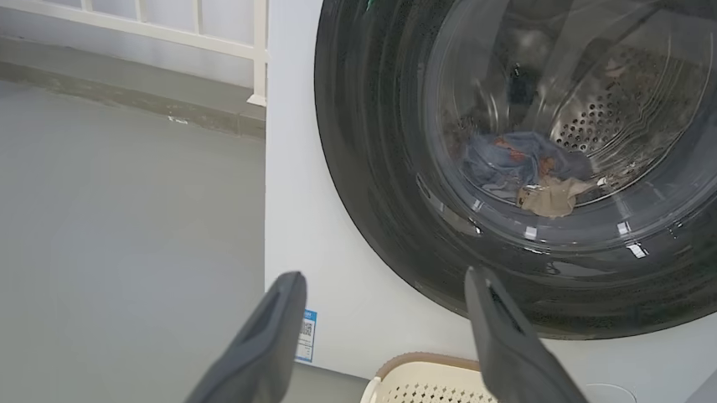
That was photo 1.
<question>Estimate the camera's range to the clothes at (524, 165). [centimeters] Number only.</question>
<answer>48.2</answer>
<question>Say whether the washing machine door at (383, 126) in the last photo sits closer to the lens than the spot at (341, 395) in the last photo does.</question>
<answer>Yes.</answer>
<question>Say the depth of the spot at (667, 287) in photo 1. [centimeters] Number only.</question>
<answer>35.2</answer>
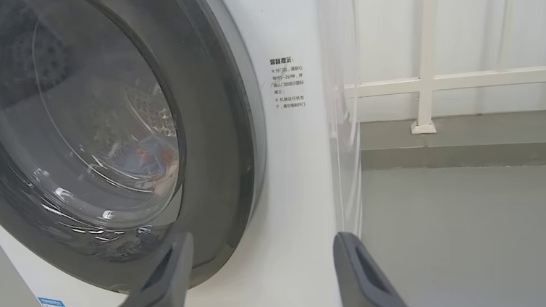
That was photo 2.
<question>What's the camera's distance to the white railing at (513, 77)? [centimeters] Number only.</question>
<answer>106.0</answer>
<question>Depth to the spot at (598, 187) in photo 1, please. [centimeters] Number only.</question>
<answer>43.6</answer>
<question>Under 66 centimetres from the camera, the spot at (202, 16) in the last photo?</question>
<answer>Yes.</answer>
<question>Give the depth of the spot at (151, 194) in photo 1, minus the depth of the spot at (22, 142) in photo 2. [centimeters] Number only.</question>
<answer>47.9</answer>
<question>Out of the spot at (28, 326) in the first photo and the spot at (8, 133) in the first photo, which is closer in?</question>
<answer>spot at (28, 326) in the first photo</answer>
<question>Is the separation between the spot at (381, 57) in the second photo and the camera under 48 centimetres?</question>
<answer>No.</answer>
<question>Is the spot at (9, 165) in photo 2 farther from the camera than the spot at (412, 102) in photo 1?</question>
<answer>Yes.</answer>
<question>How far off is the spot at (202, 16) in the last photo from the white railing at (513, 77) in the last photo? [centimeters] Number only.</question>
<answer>108.1</answer>
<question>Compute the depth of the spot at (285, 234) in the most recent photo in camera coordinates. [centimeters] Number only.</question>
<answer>39.0</answer>
